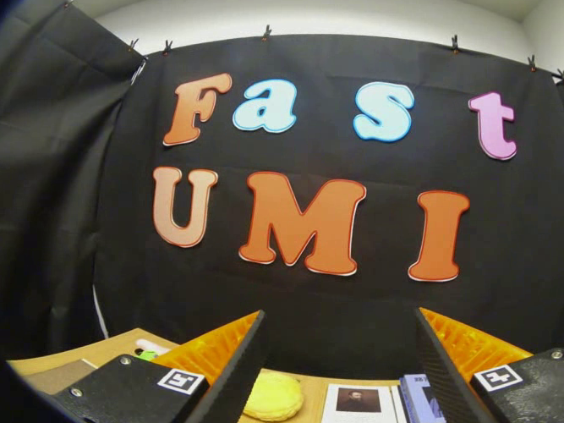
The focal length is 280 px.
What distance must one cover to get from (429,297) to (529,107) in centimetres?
98.8

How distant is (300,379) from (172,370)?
78.1 cm

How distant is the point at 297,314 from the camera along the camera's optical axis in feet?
2.743

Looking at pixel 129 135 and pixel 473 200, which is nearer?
pixel 473 200

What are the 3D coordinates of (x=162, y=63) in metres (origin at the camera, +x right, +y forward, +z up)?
(-0.735, 1.262, 0.918)

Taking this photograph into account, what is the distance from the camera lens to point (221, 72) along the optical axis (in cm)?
112.1

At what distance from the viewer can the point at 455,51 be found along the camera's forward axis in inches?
33.61

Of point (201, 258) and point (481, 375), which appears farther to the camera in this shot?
point (201, 258)

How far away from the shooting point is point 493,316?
0.654 meters

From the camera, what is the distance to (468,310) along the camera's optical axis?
0.684 m

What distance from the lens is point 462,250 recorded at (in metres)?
0.725

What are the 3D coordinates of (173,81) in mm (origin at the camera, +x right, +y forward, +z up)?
(-593, 1202, 730)

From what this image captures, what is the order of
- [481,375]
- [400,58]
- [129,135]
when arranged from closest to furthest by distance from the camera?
[481,375]
[400,58]
[129,135]

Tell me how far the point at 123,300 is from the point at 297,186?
1022mm

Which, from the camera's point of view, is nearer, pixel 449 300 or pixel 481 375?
pixel 481 375

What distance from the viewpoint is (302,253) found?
34.11 inches

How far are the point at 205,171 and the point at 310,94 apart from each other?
517 millimetres

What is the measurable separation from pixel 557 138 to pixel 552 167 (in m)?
0.183

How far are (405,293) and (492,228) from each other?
38.0 cm

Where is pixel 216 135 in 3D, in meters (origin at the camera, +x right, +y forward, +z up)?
(-0.270, 1.050, 0.336)

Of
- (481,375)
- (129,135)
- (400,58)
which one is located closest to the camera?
(481,375)

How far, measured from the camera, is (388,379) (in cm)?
69.8

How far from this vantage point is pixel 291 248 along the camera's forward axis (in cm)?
87.3
